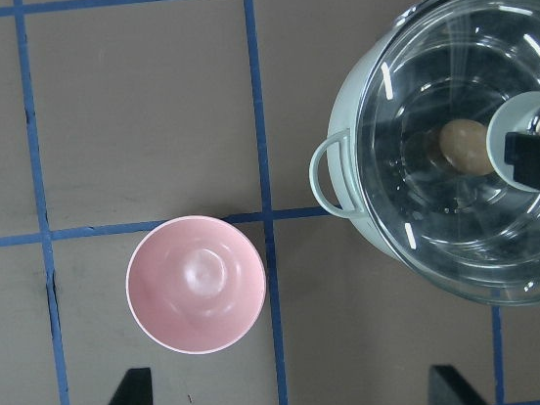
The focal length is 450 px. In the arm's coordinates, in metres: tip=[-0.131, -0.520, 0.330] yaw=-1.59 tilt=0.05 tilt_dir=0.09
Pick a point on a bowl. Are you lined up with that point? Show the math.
Bowl: at (196, 284)
Where the gripper would land: (265, 251)
Gap right in the picture ~ -0.074 m
Gap up in the picture ~ -0.032 m
Picture right, in the arm's axes = (cos(yaw), sin(yaw)) = (cos(-1.59), sin(-1.59)) = (-0.019, -1.000)
Picture up, in the arm's axes = (-sin(yaw), cos(yaw)) = (1.000, -0.019)
Move = gap right * picture right + gap up * picture up = -0.074 * (-0.019, -1.000) + (-0.032) * (1.000, -0.019) = (-0.031, 0.075) m
New position = tip + move = (-0.131, -0.520) + (-0.031, 0.075) = (-0.162, -0.445) m
Length of the move = sqrt((-0.031)**2 + 0.075**2) = 0.081 m
Lined up (within 0.02 m)? 0.081 >= 0.02, so no
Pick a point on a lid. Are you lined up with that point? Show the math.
Lid: at (480, 46)
Where the gripper would land: (265, 251)
Gap right in the picture ~ 0.190 m
Gap up in the picture ~ 0.193 m
Picture right, in the arm's axes = (cos(yaw), sin(yaw)) = (cos(-1.59), sin(-1.59)) = (-0.019, -1.000)
Picture up, in the arm's axes = (-sin(yaw), cos(yaw)) = (1.000, -0.019)
Move = gap right * picture right + gap up * picture up = 0.190 * (-0.019, -1.000) + 0.193 * (1.000, -0.019) = (0.189, -0.194) m
New position = tip + move = (-0.131, -0.520) + (0.189, -0.194) = (0.058, -0.714) m
Length of the move = sqrt(0.189**2 + (-0.194)**2) = 0.271 m
Lined up (within 0.02 m)? 0.271 >= 0.02, so no
